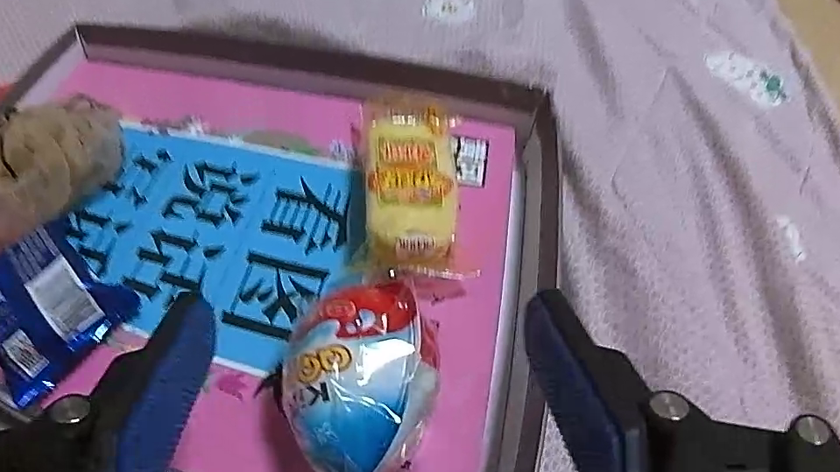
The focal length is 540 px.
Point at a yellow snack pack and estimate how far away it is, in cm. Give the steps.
Pixel: (410, 199)
Edge pixels: (365, 187), (457, 183)
Apparent span = √((457 − 365)² + (187 − 183)²) = 92 px
Actual span ≈ 4.0 cm
Depth = focal length × actual span / apparent span = 540 × 4.0 / 92 = 23.5 cm
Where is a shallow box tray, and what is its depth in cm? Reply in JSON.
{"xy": [541, 247], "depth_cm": 22.3}
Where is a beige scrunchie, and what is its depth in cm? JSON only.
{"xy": [38, 164], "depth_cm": 22.0}
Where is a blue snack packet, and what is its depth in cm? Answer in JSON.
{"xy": [51, 313], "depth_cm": 18.0}
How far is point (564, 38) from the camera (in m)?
0.345
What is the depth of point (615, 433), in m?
0.069
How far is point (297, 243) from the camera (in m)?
0.241
